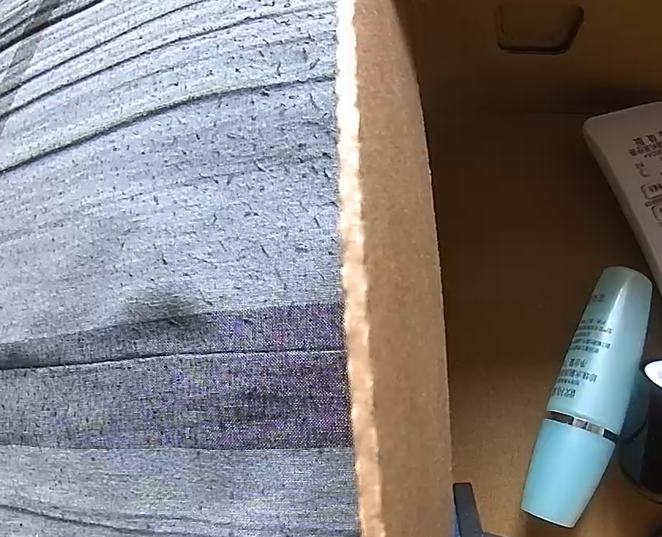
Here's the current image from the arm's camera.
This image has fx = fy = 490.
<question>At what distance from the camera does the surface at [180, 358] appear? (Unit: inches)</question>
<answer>7.5 in</answer>
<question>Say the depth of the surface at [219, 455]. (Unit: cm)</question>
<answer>17.5 cm</answer>
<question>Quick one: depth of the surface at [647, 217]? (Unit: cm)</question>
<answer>14.2 cm</answer>
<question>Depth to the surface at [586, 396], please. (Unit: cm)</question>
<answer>12.8 cm</answer>
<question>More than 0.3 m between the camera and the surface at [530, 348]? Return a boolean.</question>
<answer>false</answer>
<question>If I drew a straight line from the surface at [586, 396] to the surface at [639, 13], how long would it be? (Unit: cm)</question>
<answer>13.1 cm</answer>
